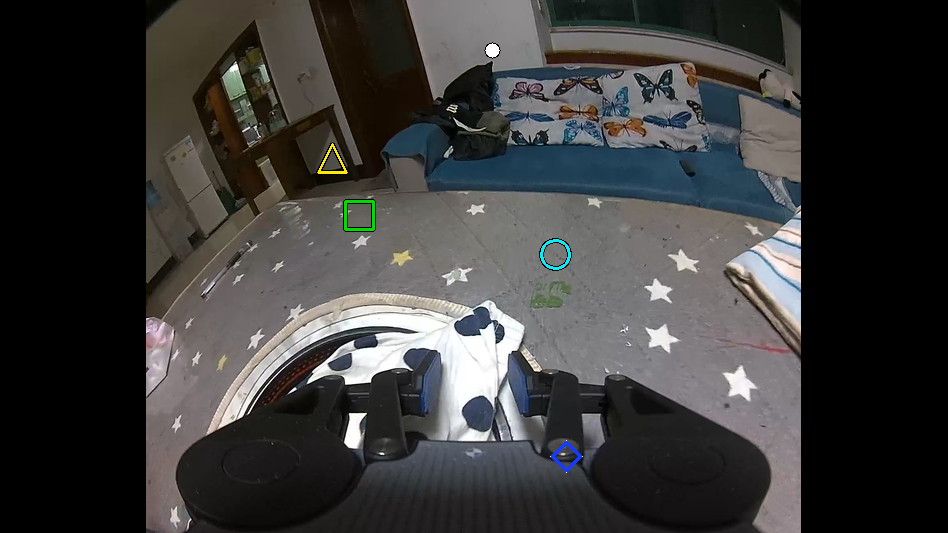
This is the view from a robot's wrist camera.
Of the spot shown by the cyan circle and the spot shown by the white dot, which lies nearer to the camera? spot shown by the cyan circle
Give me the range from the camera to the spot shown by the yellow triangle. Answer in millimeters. 2529
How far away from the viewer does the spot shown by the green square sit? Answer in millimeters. 420
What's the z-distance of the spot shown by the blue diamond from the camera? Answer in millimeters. 54
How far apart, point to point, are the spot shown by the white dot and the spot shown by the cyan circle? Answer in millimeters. 1841
